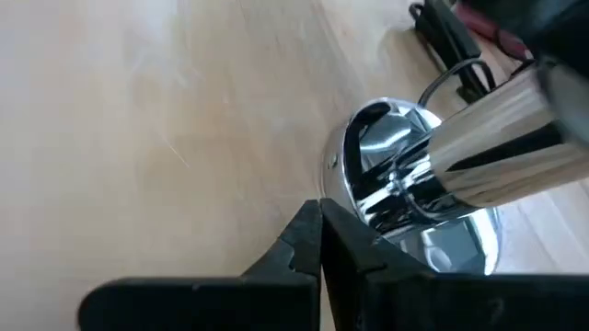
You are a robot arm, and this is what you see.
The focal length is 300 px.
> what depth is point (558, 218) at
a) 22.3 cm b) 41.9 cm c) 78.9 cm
a)
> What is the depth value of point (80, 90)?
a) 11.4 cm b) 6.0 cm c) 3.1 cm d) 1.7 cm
a)
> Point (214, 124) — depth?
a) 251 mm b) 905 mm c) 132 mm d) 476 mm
c)
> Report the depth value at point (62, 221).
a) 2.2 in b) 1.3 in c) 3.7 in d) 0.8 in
c)
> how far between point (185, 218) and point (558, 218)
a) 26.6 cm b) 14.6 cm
a)
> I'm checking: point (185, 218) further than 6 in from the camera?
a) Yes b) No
b)
